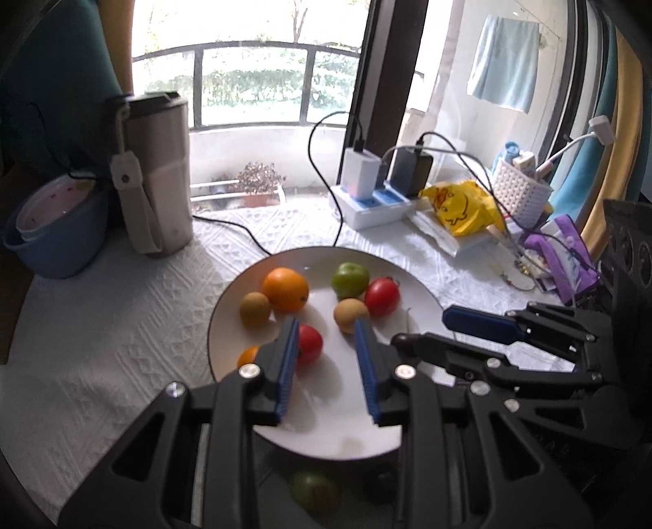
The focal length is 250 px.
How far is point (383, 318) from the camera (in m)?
0.200
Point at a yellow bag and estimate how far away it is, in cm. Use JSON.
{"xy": [465, 208], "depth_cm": 27.5}
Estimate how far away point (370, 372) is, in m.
0.079
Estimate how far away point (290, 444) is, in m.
0.102
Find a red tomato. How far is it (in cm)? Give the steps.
Pixel: (381, 294)
Opposite edges: (374, 280), (390, 313)
Size in the image = sqrt((390 - 374)**2 + (313 - 280)**2) = 37 px
True size ~ 3.0 cm
Distance from the camera = focal length * true size / size in the image = 250 * 3.0 / 37 = 20.3 cm
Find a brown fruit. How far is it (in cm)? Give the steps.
Pixel: (349, 309)
Opposite edges: (338, 325), (362, 302)
Size in the image = sqrt((362 - 338)**2 + (325 - 302)**2) = 33 px
True size ~ 2.4 cm
Distance from the camera = focal length * true size / size in the image = 250 * 2.4 / 33 = 18.2 cm
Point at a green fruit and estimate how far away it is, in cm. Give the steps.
Pixel: (349, 281)
Opposite edges: (331, 280), (369, 280)
Size in the image = 369 - 331 = 38 px
True size ~ 3.1 cm
Distance from the camera = focal length * true size / size in the image = 250 * 3.1 / 38 = 20.4 cm
